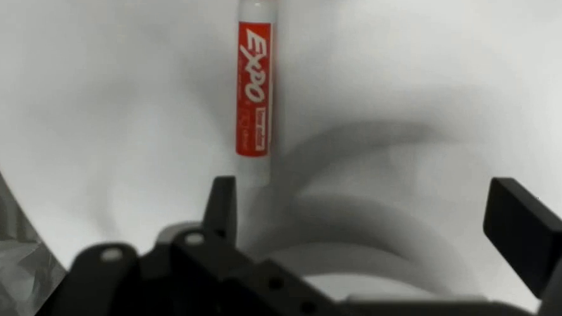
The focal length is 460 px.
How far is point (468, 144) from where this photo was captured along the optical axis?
238 mm

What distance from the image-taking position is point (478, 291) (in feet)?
0.886

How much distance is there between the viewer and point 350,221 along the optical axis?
0.842ft

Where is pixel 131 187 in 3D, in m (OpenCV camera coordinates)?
(-0.080, 0.016, 0.249)

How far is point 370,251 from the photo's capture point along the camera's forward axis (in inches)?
8.78

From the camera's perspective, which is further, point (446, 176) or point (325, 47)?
point (446, 176)

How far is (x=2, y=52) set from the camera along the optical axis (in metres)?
0.222

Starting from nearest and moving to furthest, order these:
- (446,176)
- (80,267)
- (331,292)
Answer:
1. (80,267)
2. (331,292)
3. (446,176)

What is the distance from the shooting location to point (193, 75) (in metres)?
0.228

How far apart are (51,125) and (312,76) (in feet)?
0.445

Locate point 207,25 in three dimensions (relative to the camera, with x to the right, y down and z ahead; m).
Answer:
(-0.035, -0.064, 0.220)

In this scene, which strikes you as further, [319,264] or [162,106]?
[162,106]

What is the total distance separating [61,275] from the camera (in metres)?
0.959

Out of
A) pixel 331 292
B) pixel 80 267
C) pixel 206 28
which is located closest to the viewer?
pixel 80 267

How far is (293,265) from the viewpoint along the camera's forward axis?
8.29 inches

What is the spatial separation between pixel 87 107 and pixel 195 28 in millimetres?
69

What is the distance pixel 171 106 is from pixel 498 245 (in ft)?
0.523

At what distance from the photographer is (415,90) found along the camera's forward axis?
23.0 cm

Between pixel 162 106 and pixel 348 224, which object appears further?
pixel 348 224

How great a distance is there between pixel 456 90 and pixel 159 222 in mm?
170

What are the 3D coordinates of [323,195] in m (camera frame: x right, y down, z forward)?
(0.023, 0.020, 0.252)

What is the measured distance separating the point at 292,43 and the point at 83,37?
0.331ft
